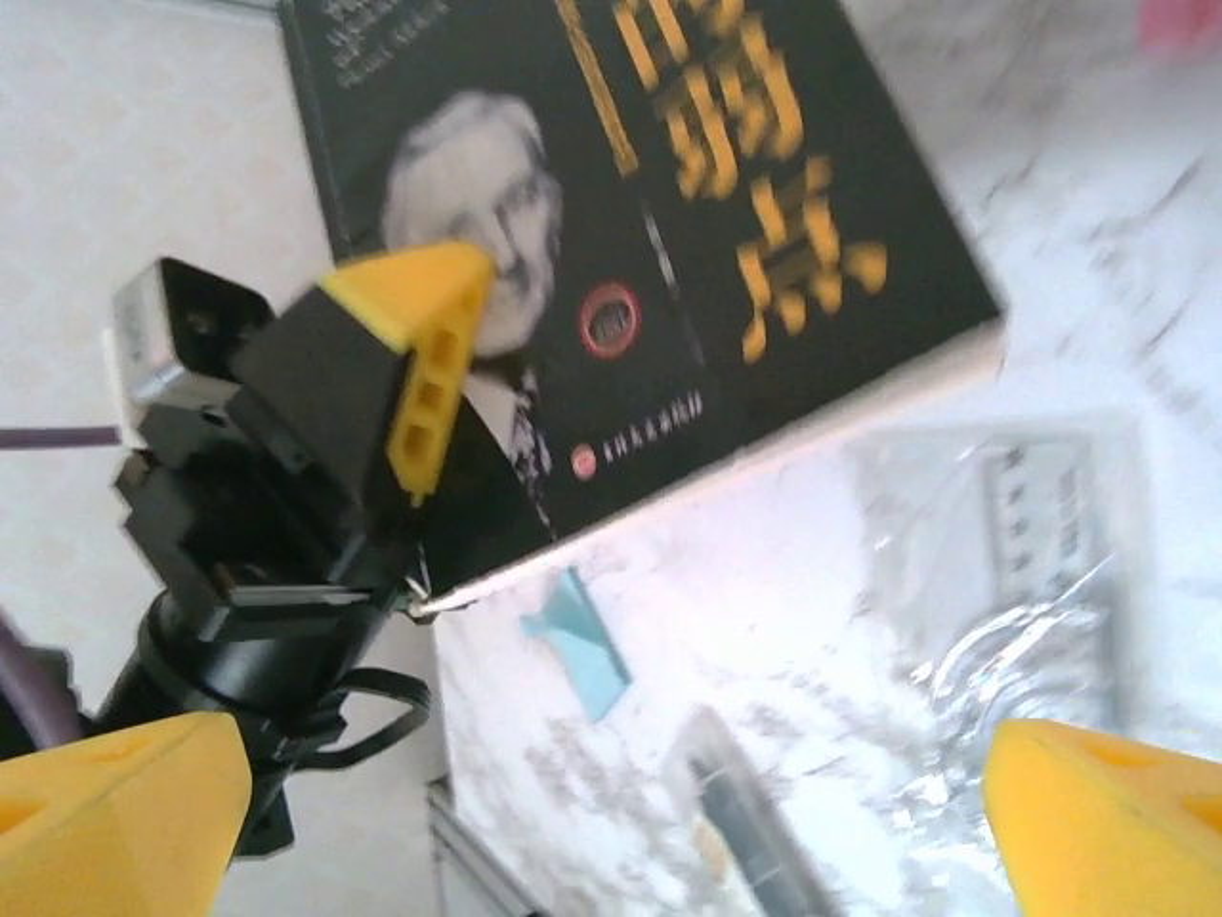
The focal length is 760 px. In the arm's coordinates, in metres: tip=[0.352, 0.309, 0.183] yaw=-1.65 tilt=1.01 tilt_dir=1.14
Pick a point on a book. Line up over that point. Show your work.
Book: at (697, 191)
Going straight down, the gripper lands at: (1185, 548)
Error right in the picture ≈ -0.057 m
Error up in the picture ≈ 0.082 m
Picture right, in the arm's axes = (cos(yaw), sin(yaw)) = (cos(-1.65), sin(-1.65)) = (-0.079, -0.997)
Picture up, in the arm's axes = (-sin(yaw), cos(yaw)) = (0.997, -0.079)
Move = error right * picture right + error up * picture up = -0.057 * (-0.079, -0.997) + 0.082 * (0.997, -0.079) = (0.086, 0.050) m
New position = tip + move = (0.352, 0.309) + (0.086, 0.050) = (0.438, 0.359) m
Length of the move = sqrt(0.086^2 + 0.050^2) = 0.099 m
Lined up before the move (within 0.02 m)? 0.099 >= 0.02, so no
